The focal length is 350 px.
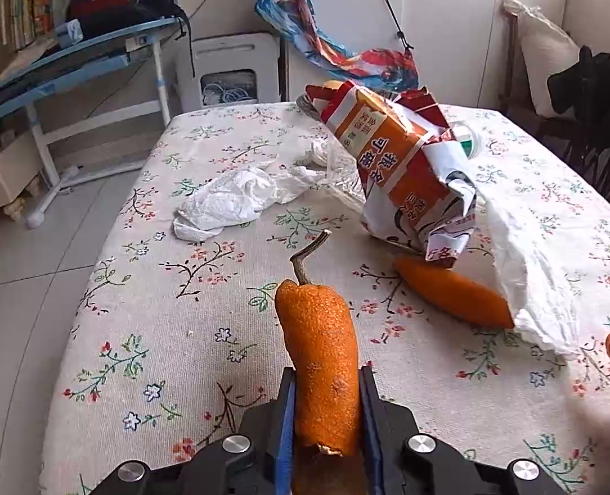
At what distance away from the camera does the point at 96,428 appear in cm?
12.2

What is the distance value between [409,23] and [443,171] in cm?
118.4

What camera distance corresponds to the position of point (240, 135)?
1.197ft

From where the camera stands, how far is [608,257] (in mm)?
210

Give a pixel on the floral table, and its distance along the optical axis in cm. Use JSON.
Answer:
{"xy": [189, 353], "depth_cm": 15.9}

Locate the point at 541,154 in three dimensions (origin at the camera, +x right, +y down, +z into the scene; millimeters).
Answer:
(297, -130, 358)

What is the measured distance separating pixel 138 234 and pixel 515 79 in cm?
149.8

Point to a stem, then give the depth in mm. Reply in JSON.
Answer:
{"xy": [299, 268], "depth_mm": 174}

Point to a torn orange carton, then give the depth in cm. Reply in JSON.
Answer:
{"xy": [397, 167], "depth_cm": 20.4}

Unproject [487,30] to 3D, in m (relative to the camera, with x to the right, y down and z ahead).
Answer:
(0.690, -0.890, 1.036)

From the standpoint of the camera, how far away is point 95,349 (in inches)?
6.16

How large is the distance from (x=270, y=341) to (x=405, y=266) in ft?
0.28

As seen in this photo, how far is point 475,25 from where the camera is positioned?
1.02m

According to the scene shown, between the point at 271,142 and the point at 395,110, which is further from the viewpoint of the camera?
the point at 271,142

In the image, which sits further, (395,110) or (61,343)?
(61,343)

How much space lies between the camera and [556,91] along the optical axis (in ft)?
2.76

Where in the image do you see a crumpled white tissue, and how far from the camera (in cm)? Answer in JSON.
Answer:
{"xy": [532, 263], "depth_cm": 14.8}

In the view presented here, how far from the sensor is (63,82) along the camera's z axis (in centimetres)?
76.4

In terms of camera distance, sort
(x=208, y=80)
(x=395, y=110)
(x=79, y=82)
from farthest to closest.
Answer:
(x=208, y=80) → (x=79, y=82) → (x=395, y=110)

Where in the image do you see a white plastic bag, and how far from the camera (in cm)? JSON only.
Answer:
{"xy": [229, 201], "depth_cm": 23.8}

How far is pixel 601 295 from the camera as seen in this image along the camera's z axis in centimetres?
17.9

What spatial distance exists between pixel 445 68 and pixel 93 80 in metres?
1.41
